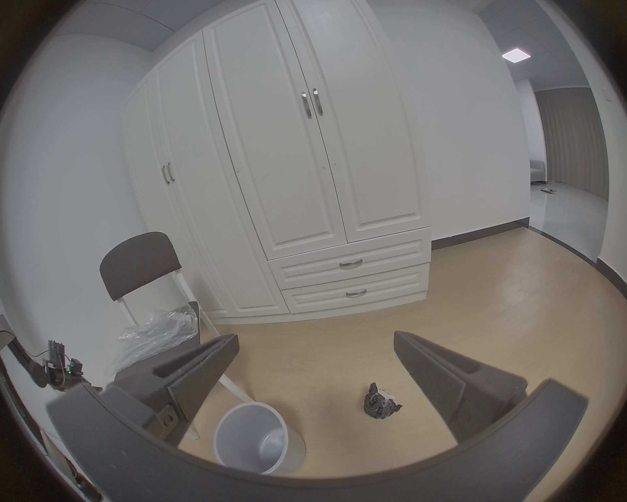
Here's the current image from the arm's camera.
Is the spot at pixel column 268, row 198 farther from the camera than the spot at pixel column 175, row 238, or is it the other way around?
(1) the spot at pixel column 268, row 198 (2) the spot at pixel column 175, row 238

2

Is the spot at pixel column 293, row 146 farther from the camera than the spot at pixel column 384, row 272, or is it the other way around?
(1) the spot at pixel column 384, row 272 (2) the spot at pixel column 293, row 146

1

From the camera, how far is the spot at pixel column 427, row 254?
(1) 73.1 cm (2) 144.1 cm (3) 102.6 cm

1

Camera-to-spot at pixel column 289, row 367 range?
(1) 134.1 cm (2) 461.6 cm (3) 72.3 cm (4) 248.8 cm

3

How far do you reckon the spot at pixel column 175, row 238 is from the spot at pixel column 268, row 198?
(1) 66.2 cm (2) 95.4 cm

1

